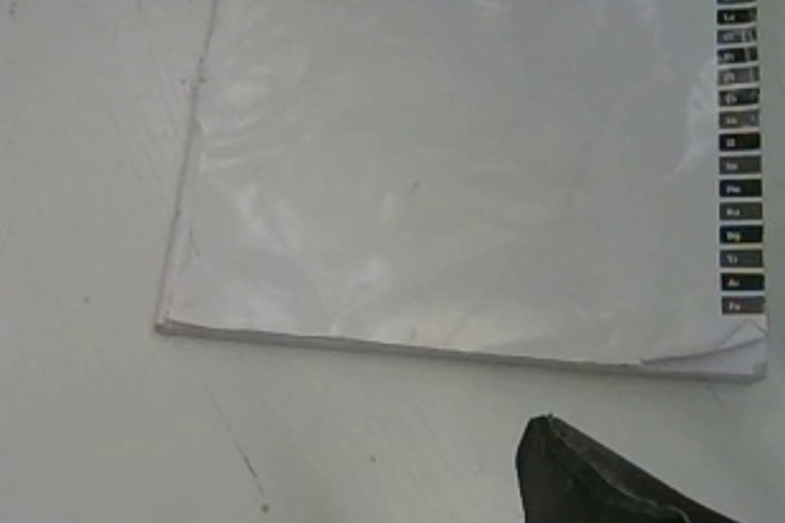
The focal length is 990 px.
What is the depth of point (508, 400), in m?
0.30
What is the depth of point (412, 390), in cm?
30.1
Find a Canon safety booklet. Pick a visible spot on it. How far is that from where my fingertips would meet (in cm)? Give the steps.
Where the fingertips would meet: at (251, 440), depth ~ 14.9 cm
Canon safety booklet: at (470, 89), depth ~ 32.8 cm
Forward = object depth - fingertip depth = 32.8 - 14.9 = 17.9 cm
Right of the fingertips ~ 6.5 cm
Down from the fingertips ~ -9.6 cm
Distance = sqrt(forward**2 + right**2 + down**2) = sqrt(17.9**2 + 6.5**2 + (-9.6)**2) = 21.3 cm
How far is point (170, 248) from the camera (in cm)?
32.4
